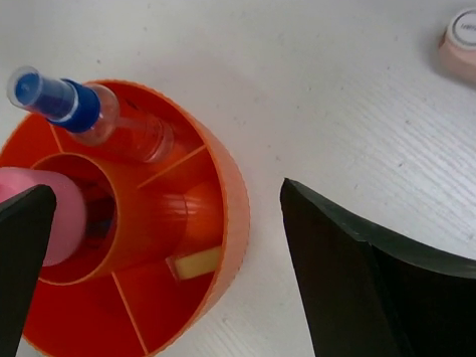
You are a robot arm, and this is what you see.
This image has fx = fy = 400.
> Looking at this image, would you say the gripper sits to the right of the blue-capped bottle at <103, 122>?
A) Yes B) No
A) Yes
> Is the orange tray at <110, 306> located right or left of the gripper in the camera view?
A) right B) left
B) left
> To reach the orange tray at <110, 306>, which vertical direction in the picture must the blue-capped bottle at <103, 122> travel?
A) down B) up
A) down
